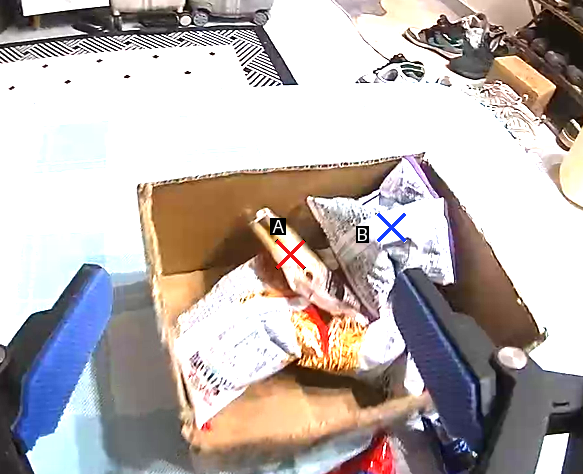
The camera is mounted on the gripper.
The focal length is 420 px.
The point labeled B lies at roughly 9.1 inches from the camera.
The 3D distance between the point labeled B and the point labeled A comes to 2.3 inches.
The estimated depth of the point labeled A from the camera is 8.8 inches.
